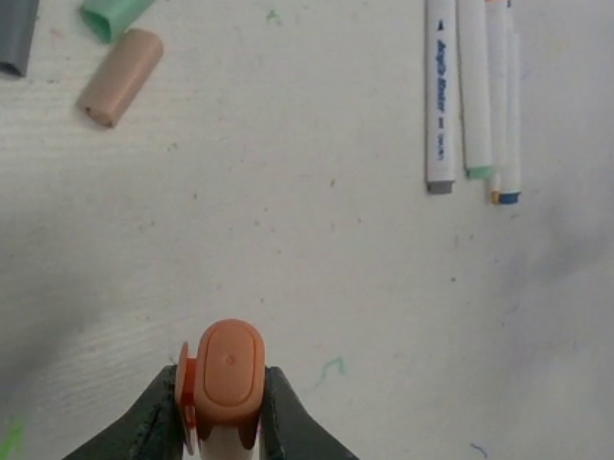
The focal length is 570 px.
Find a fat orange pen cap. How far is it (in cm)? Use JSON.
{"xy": [217, 383], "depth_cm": 11.8}
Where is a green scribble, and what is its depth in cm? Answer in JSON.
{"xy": [10, 446], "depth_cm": 16.9}
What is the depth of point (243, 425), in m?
0.119
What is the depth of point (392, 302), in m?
0.276
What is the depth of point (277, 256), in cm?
22.7
